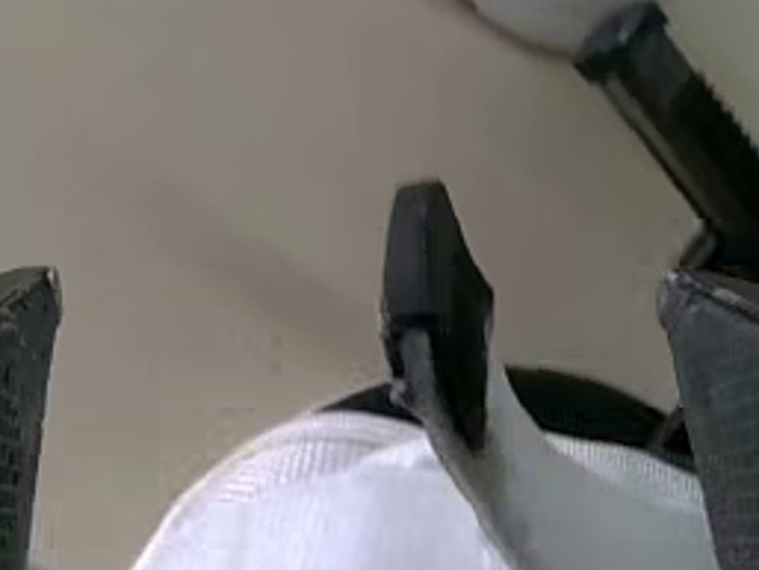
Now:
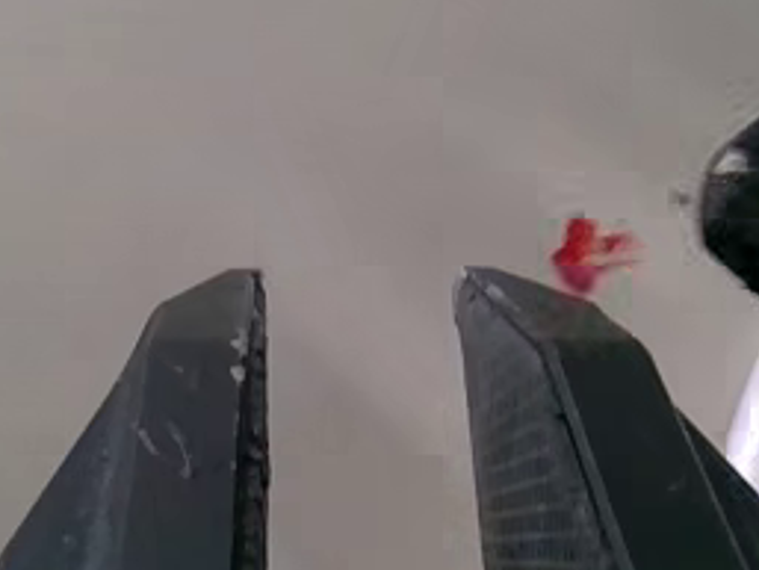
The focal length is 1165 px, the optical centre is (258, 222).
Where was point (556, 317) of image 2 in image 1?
on the gripper
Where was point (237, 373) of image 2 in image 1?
on the gripper
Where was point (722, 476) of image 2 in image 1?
on the gripper
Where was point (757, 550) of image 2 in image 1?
on the gripper
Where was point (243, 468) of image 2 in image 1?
on the gripper
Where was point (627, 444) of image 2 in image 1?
on the gripper
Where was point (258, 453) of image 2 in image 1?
on the gripper
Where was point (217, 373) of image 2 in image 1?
on the gripper
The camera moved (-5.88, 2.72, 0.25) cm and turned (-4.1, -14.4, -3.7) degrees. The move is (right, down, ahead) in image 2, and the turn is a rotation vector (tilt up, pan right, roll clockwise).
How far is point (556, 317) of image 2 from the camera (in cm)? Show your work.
Same point in image 1: it moves with the camera, so can't triangulate
Depth by eye ≈ 8.2 cm
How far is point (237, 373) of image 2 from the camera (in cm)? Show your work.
Same point in image 1: it moves with the camera, so can't triangulate
Depth by eye ≈ 7.7 cm
